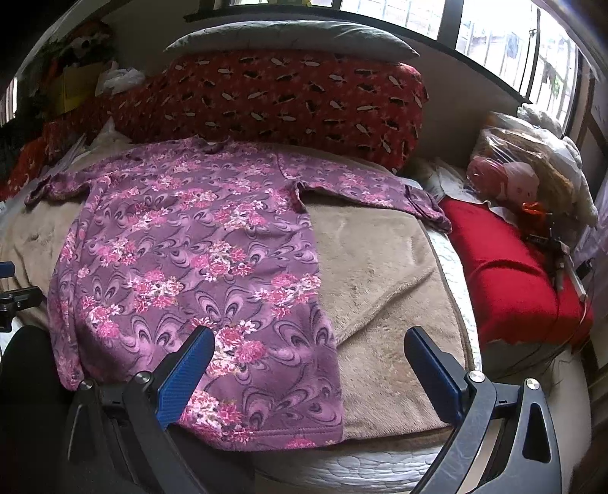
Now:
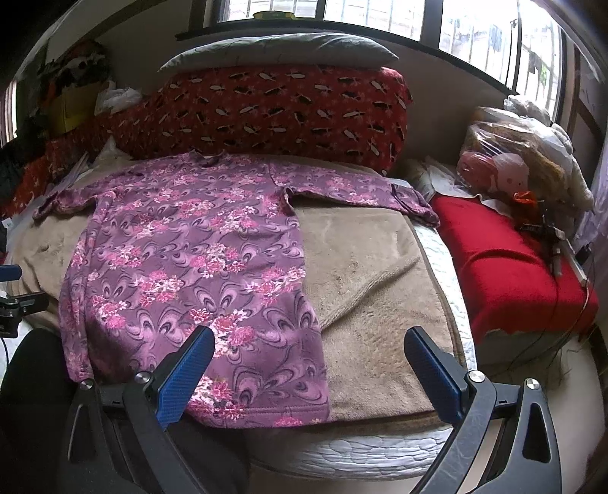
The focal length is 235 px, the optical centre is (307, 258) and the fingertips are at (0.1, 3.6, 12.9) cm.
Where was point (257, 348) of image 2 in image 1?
[268, 367]
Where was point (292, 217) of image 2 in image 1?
[303, 215]
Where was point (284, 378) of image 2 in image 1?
[297, 399]
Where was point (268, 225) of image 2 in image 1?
[277, 223]
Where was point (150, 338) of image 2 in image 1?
[147, 351]
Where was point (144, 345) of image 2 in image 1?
[141, 360]
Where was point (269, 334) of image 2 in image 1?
[281, 352]
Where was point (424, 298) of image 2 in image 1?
[440, 312]
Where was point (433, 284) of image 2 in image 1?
[448, 297]
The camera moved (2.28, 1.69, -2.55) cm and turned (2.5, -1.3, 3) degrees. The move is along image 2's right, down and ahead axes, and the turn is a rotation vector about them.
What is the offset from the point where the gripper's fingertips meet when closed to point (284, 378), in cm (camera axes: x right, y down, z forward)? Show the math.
Match in image 1: (297, 399)
Lens distortion: too large to triangulate
Depth ≈ 18.9 cm
Right of the camera ≈ -2.1 cm
Down from the camera ≈ 10.7 cm
From the fingertips = (right, down, depth) - fingertips = (-2.1, 10.7, 18.9) - (0.1, 3.6, 12.9) = (-2.2, 7.1, 6.0) cm
Between the fingers? no
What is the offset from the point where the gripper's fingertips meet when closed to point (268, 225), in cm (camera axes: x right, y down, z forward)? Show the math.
Match in image 1: (277, 223)
Lens distortion: too large to triangulate
Depth ≈ 32.9 cm
Right of the camera ≈ -5.6 cm
Down from the camera ≈ -4.7 cm
From the fingertips = (right, down, depth) - fingertips = (-5.6, -4.7, 32.9) - (0.1, 3.6, 12.9) = (-5.7, -8.3, 20.0) cm
Between the fingers? no
